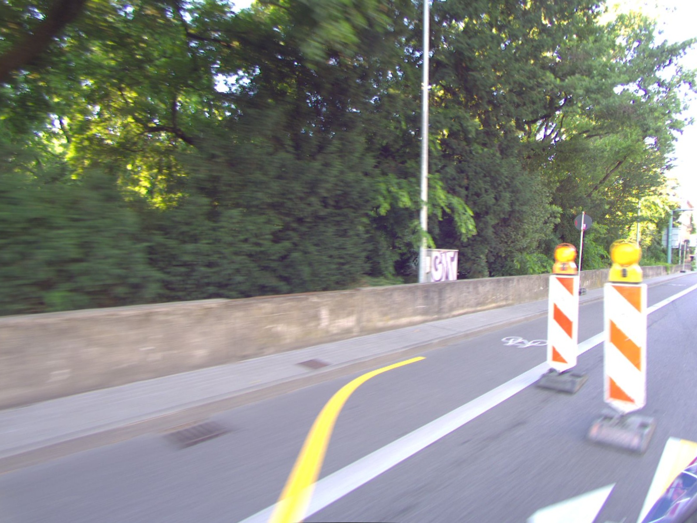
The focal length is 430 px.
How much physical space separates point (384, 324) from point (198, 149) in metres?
4.33

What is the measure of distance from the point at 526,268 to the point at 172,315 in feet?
39.9

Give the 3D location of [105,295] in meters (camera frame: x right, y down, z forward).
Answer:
(-3.04, 0.41, 5.43)

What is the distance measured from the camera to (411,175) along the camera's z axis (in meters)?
10.3

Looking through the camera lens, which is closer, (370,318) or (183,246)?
(183,246)

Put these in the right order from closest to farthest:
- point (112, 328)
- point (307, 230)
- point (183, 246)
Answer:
point (112, 328)
point (183, 246)
point (307, 230)

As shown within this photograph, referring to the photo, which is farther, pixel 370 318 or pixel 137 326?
pixel 370 318

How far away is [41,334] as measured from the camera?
13.2 feet

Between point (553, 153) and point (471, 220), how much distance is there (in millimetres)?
9109

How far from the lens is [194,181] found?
7333 mm

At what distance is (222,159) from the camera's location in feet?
23.6

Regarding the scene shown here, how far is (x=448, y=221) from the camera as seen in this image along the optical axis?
1305cm

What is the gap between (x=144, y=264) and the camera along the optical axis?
5495mm

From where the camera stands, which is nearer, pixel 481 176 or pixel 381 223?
pixel 381 223

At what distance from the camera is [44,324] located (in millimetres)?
4052

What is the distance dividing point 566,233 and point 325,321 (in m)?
15.9

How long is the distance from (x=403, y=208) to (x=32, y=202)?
27.2ft

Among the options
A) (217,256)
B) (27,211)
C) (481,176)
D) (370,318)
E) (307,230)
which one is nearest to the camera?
(27,211)

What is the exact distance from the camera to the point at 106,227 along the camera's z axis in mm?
5389

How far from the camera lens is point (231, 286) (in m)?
7.42

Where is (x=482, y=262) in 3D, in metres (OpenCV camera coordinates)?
(3.99, 0.02, 12.82)

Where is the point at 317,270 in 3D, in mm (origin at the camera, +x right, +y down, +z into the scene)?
(-617, 172, 8582)

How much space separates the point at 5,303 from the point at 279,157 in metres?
4.48
